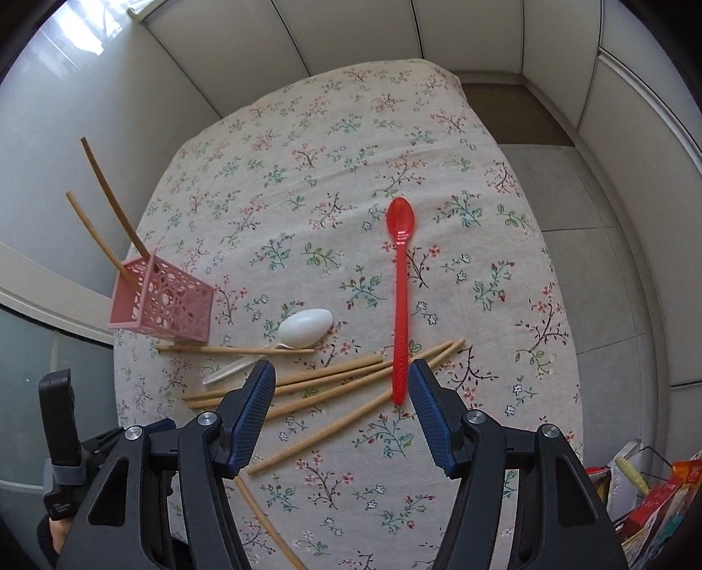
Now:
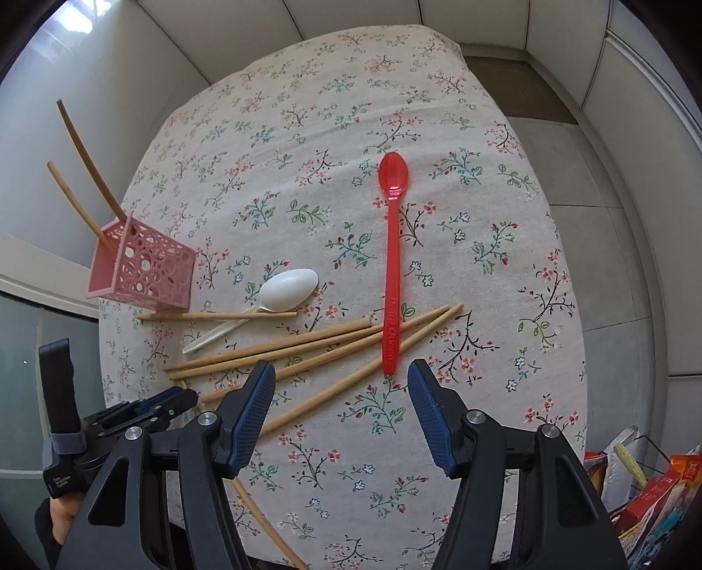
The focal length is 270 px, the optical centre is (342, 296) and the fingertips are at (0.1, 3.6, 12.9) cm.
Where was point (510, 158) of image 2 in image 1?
[508, 198]
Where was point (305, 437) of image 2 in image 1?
[321, 462]
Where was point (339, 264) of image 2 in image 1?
[352, 305]
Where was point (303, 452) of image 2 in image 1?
[319, 475]
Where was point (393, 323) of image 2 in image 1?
[402, 358]
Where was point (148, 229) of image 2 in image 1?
[170, 266]
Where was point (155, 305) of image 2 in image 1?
[175, 338]
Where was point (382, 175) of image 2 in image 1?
[390, 220]
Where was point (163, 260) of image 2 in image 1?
[184, 296]
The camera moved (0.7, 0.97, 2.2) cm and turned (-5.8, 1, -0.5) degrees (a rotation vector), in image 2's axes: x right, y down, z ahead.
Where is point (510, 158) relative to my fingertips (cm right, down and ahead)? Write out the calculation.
Same point in image 1: (508, 198)
Lens distortion: too large to triangulate
Depth ≈ 19.9 cm
Right of the camera ≈ 16.3 cm
Down from the camera ≈ -13.3 cm
From the fingertips = (right, down, depth) − fingertips = (16.3, -13.3, 19.9) − (0.1, 3.6, 12.9) = (16.2, -16.9, 7.0) cm
Between the fingers? no
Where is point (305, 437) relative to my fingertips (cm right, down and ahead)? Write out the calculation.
Same point in image 1: (321, 462)
Lens distortion: too large to triangulate
Depth ≈ 20.2 cm
Right of the camera ≈ -3.1 cm
Down from the camera ≈ 11.8 cm
From the fingertips = (right, down, depth) − fingertips = (-3.1, 11.8, 20.2) − (0.1, 3.6, 12.9) = (-3.2, 8.2, 7.3) cm
Between the fingers? no
